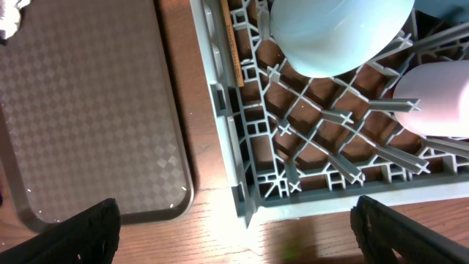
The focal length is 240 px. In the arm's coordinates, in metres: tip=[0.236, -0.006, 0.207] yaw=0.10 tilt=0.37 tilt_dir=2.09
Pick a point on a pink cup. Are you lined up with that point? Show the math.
Pink cup: pixel (440, 103)
Spot straight below the gripper: (258, 143)
Error right in the picture ≈ 0.147 m
Error up in the picture ≈ 0.050 m
Picture right, in the arm's axes = (cos(yaw), sin(yaw)) = (cos(0.10), sin(0.10)) = (0.995, 0.100)
Picture up, in the arm's axes = (-sin(yaw), cos(yaw)) = (-0.100, 0.995)
Move = error right * picture right + error up * picture up = 0.147 * (0.995, 0.100) + 0.050 * (-0.100, 0.995) = (0.141, 0.064) m
Goal = tip + move = (0.236, -0.006) + (0.141, 0.064) = (0.377, 0.058) m
Length of the move = sqrt(0.141^2 + 0.064^2) = 0.155 m
Lined up (within 0.02 m)? 0.155 >= 0.02, so no
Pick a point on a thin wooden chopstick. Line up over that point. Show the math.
Thin wooden chopstick: pixel (234, 50)
Spot straight below the gripper: (258, 143)
Error right in the picture ≈ -0.030 m
Error up in the picture ≈ 0.112 m
Picture right, in the arm's axes = (cos(yaw), sin(yaw)) = (cos(0.10), sin(0.10)) = (0.995, 0.100)
Picture up, in the arm's axes = (-sin(yaw), cos(yaw)) = (-0.100, 0.995)
Move = error right * picture right + error up * picture up = -0.030 * (0.995, 0.100) + 0.112 * (-0.100, 0.995) = (-0.041, 0.108) m
Goal = tip + move = (0.236, -0.006) + (-0.041, 0.108) = (0.195, 0.102) m
Length of the move = sqrt((-0.041)^2 + 0.108^2) = 0.116 m
Lined up already (within 0.02 m)? 0.116 >= 0.02, so no
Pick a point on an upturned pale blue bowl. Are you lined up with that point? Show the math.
Upturned pale blue bowl: pixel (337, 33)
Spot straight below the gripper: (258, 143)
Error right in the picture ≈ 0.062 m
Error up in the picture ≈ 0.100 m
Picture right, in the arm's axes = (cos(yaw), sin(yaw)) = (cos(0.10), sin(0.10)) = (0.995, 0.100)
Picture up, in the arm's axes = (-sin(yaw), cos(yaw)) = (-0.100, 0.995)
Move = error right * picture right + error up * picture up = 0.062 * (0.995, 0.100) + 0.100 * (-0.100, 0.995) = (0.052, 0.106) m
Goal = tip + move = (0.236, -0.006) + (0.052, 0.106) = (0.288, 0.100) m
Length of the move = sqrt(0.052^2 + 0.106^2) = 0.118 m
Lined up (within 0.02 m)? 0.118 >= 0.02, so no
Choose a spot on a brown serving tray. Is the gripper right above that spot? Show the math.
Brown serving tray: pixel (89, 110)
Spot straight below the gripper: (258, 143)
Error right in the picture ≈ -0.247 m
Error up in the picture ≈ 0.040 m
Picture right, in the arm's axes = (cos(yaw), sin(yaw)) = (cos(0.10), sin(0.10)) = (0.995, 0.100)
Picture up, in the arm's axes = (-sin(yaw), cos(yaw)) = (-0.100, 0.995)
Move = error right * picture right + error up * picture up = -0.247 * (0.995, 0.100) + 0.040 * (-0.100, 0.995) = (-0.250, 0.015) m
Goal = tip + move = (0.236, -0.006) + (-0.250, 0.015) = (-0.014, 0.009) m
Length of the move = sqrt((-0.250)^2 + 0.015^2) = 0.250 m
Lined up (within 0.02 m)? 0.250 >= 0.02, so no
